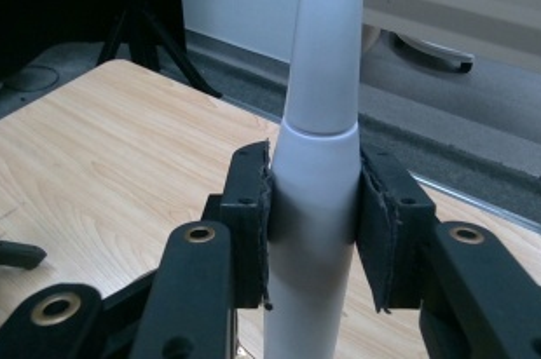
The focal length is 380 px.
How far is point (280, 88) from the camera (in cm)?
158.7
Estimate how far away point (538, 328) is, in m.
0.050
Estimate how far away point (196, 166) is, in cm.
44.3
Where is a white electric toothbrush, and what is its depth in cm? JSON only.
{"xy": [316, 149], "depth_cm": 8.3}
